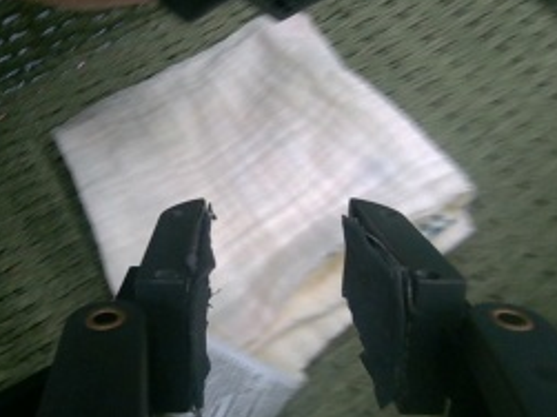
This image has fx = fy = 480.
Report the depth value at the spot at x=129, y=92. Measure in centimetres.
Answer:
Depth: 21.7 cm.
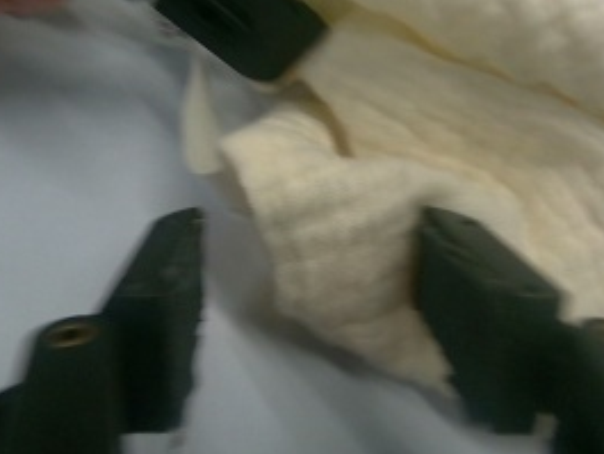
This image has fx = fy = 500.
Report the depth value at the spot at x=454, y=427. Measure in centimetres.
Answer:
Depth: 10.5 cm.
